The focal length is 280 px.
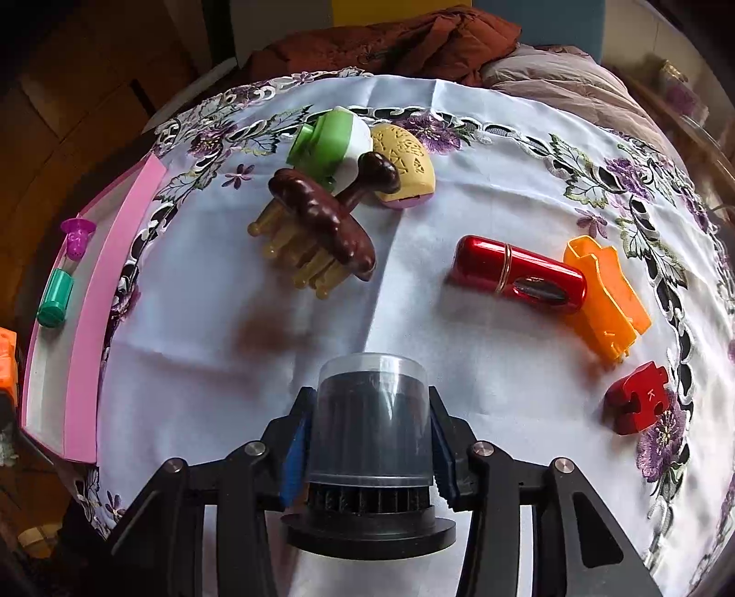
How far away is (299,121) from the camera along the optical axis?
0.209 m

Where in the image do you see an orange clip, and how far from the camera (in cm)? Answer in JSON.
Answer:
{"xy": [607, 299], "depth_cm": 10.1}

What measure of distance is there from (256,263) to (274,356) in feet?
0.189

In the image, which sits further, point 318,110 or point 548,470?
point 318,110

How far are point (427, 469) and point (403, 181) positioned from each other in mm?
137

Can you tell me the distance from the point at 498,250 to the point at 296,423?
0.361 feet

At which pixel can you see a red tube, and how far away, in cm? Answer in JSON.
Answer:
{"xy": [519, 273], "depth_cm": 11.3}

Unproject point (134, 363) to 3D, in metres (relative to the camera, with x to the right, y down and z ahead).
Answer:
(-0.150, 0.027, 0.136)

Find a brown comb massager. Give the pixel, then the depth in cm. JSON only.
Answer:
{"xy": [322, 216], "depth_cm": 9.3}

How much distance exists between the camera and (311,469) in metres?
0.081

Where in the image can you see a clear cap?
[372,427]

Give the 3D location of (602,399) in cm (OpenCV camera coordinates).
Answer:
(12.2, 4.1, 10.4)

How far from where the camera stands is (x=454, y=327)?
0.420 ft

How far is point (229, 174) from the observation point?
0.187m

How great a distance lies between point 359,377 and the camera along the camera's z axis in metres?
0.088

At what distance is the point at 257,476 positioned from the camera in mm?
67

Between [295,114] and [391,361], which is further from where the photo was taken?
[295,114]

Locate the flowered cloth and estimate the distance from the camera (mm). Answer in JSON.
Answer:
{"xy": [414, 322], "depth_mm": 131}

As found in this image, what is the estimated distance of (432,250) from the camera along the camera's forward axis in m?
0.144

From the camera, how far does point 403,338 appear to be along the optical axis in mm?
128

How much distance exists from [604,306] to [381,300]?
116 mm

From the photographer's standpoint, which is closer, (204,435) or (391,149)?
(204,435)
